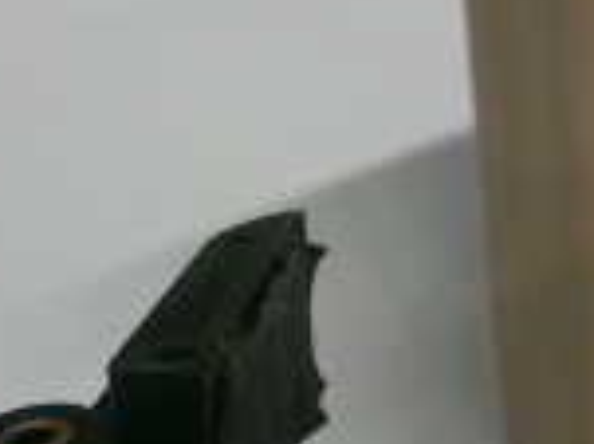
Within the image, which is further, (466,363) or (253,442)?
(466,363)

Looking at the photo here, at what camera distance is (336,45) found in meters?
0.276

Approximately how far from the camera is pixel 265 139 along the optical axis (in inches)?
9.76

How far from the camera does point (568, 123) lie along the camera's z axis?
0.394ft

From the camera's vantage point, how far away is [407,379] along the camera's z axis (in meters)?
0.197

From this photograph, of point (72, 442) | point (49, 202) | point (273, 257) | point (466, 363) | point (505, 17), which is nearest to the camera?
point (72, 442)

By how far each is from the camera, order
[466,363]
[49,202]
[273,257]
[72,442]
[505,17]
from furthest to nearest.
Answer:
[49,202], [466,363], [505,17], [273,257], [72,442]

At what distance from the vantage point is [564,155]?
123mm

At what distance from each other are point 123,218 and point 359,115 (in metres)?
0.073

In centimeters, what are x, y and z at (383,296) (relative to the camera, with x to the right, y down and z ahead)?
(2.2, 1.9, 21.2)

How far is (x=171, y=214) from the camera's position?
0.756 ft

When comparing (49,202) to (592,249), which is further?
(49,202)

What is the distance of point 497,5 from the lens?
0.124 metres

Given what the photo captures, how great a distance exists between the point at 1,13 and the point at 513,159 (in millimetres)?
200

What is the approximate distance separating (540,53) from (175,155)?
141mm

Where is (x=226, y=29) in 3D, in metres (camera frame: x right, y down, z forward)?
(-0.021, -0.060, 0.280)

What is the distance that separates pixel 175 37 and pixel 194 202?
0.227 ft

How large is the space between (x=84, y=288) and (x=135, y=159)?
0.044m

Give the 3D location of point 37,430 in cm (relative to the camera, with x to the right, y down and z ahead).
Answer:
(-2.1, 1.7, 7.5)

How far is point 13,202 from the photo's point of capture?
233 millimetres

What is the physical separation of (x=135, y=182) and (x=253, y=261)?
0.150 m

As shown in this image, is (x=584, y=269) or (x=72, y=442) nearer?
(x=72, y=442)

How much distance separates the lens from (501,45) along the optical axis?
0.416 feet
